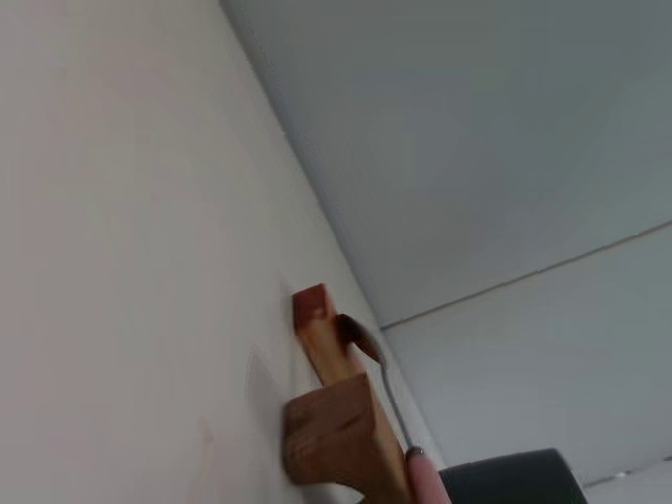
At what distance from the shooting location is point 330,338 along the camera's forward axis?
0.29 meters

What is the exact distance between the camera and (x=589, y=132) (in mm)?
578

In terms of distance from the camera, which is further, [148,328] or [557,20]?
[557,20]

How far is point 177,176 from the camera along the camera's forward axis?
226 mm

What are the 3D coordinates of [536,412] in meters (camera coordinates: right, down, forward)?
(0.245, 0.186, 0.762)

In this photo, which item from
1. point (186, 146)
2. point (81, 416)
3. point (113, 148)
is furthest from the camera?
point (186, 146)

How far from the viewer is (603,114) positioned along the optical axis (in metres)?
0.57

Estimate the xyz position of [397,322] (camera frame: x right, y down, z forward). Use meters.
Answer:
(0.070, 0.070, 0.651)

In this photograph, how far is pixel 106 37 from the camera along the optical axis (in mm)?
217

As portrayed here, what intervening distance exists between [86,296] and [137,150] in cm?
7.8

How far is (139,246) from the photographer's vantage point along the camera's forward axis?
6.61 inches

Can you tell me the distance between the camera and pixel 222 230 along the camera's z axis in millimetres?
252

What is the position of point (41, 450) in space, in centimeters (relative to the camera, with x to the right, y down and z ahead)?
(-4.4, 3.0, 10.0)

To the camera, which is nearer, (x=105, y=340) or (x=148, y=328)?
(x=105, y=340)

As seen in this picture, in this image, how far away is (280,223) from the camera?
1.268 ft

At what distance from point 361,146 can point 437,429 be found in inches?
14.19

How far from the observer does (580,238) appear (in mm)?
626

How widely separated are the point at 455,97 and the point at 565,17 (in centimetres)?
11.1

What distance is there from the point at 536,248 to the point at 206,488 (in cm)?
53.3

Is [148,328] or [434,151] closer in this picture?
[148,328]

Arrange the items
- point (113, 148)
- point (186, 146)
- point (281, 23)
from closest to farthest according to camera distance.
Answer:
point (113, 148) < point (186, 146) < point (281, 23)

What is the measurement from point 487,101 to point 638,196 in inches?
6.86

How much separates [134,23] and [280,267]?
13.4 cm
